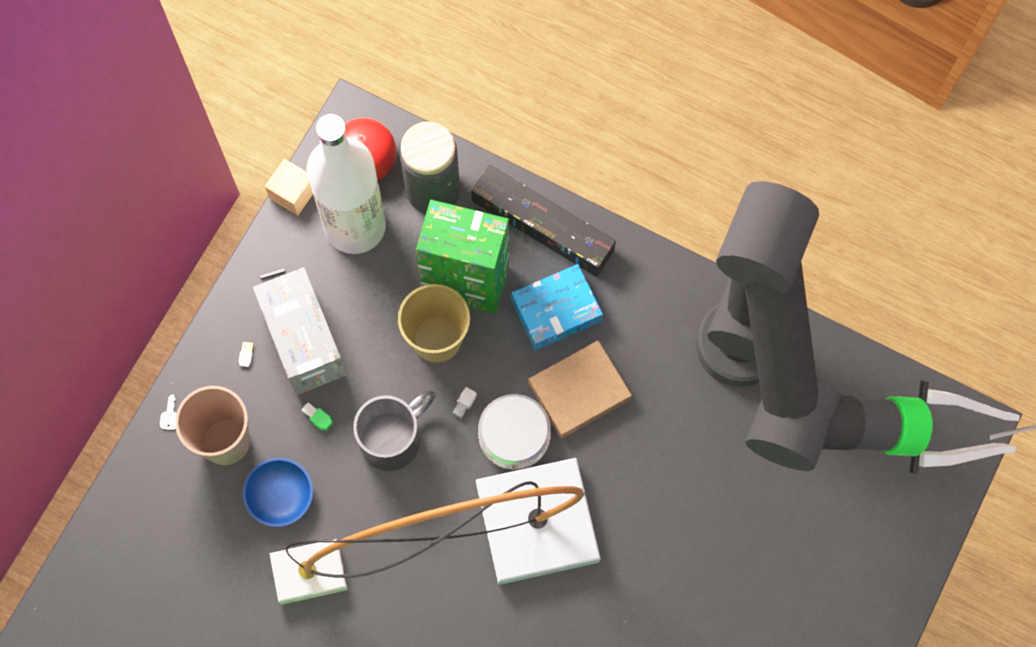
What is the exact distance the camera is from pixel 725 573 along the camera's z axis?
2010mm

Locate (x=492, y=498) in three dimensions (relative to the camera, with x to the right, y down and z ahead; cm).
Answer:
(-2.6, 18.0, 177.5)

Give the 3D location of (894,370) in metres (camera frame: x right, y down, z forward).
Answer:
(0.455, 0.057, 2.082)

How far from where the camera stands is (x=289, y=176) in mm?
2107

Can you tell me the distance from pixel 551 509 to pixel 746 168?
1.193 m

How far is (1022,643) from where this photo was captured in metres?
2.757

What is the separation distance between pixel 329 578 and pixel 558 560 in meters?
0.264

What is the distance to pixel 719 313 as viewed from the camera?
1.944 meters

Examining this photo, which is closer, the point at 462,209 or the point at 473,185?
the point at 462,209

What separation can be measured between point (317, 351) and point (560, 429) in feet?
0.983

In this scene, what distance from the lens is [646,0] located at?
3.088 metres

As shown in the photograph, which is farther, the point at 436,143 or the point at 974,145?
the point at 974,145

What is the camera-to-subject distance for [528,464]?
203.0 centimetres

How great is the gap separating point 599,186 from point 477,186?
0.897 m

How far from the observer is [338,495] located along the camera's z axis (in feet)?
6.677

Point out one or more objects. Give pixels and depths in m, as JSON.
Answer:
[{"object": "mug", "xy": [390, 430], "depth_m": 2.054}]

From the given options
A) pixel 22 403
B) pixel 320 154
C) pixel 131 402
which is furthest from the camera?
pixel 131 402

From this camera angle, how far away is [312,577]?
6.494 ft
